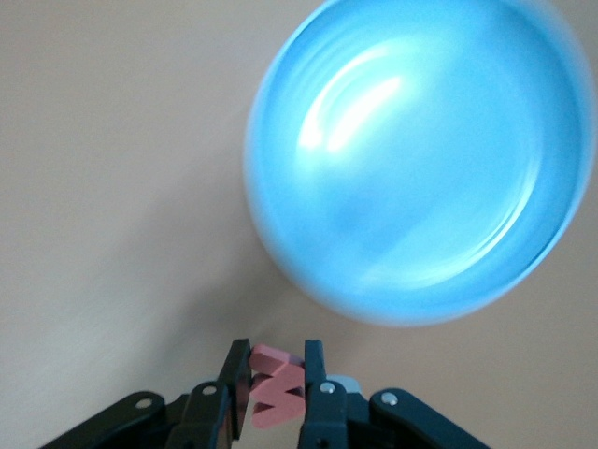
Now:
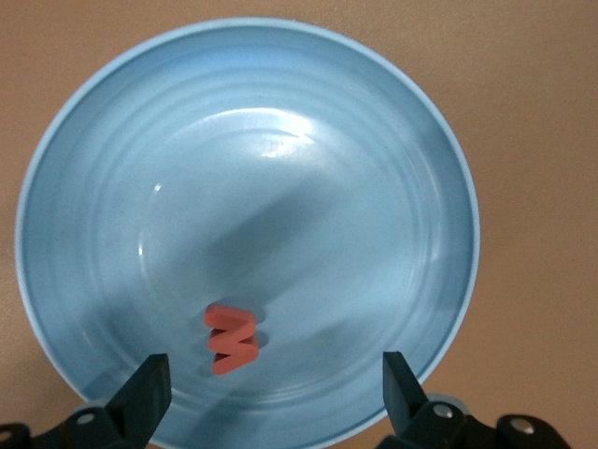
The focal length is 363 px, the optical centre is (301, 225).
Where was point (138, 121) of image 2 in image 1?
[309, 71]
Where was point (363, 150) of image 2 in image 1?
[474, 59]
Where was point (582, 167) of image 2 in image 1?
out of view
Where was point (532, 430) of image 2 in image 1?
on the gripper
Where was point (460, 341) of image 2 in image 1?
[582, 209]
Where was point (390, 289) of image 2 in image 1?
[514, 169]
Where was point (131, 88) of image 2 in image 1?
[306, 46]
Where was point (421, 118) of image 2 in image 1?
[520, 19]
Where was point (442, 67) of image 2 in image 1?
out of view
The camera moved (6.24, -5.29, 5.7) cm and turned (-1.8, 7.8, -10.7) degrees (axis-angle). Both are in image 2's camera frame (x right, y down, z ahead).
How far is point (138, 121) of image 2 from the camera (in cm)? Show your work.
In image 1: (309, 71)
Lens distortion: small
With the camera's turn undone = (309, 71) rotated by (1.8, -7.8, 10.7) degrees = (290, 57)
Disparity in x = 290 - 138 = 152 px
Pixels from centre = 290 - 301 = -11 px
Depth = (focal length * move right - pixels from centre * move ahead) / disparity = (363 * 6.24 - (-11) * 5.7) / 152 = (2265.12 - (-62.7)) / 152 = 2327.82 / 152 = 15.3 cm
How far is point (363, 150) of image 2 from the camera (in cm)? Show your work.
In image 1: (474, 59)
Lens distortion: small
With the camera's turn undone = (474, 59) rotated by (1.8, -7.8, 10.7) degrees = (446, 84)
Disparity in x = 446 - 363 = 83 px
Pixels from centre = 446 - 301 = 145 px
Depth = (focal length * move right - pixels from centre * move ahead) / disparity = (363 * 6.24 - 145 * 5.7) / 83 = (2265.12 - 826.5) / 83 = 1438.62 / 83 = 17.3 cm
